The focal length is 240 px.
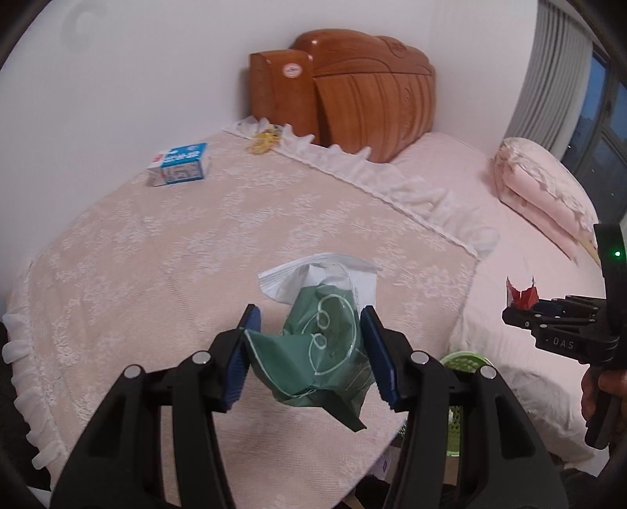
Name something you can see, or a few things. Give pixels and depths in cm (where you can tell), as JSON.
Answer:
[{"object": "clear plastic bag", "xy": [325, 348]}, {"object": "lace-covered bed", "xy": [164, 243]}, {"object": "headboard", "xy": [352, 98], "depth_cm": 59.9}, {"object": "yellow scrap", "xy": [264, 141], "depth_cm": 41.3}]

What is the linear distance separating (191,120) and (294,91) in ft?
0.794

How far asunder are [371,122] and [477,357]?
0.774m

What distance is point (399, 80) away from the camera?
78.5 cm

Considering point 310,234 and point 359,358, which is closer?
point 359,358

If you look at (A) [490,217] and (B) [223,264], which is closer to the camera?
(B) [223,264]

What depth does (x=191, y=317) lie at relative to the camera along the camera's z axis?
0.722 ft

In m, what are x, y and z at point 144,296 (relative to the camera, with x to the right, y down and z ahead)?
(-0.191, 0.049, 0.230)

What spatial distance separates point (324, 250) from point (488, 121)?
5.840 ft

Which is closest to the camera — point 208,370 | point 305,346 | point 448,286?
point 208,370

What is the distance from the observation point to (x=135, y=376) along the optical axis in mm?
57

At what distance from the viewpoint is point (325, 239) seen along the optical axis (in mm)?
289

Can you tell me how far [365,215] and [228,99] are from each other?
0.439m

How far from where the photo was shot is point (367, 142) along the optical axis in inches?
29.08

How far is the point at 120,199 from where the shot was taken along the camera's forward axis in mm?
341

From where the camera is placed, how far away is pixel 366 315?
3.99 inches

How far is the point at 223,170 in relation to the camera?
1.278ft

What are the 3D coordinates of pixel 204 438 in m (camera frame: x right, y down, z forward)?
(-0.025, 0.044, 0.041)
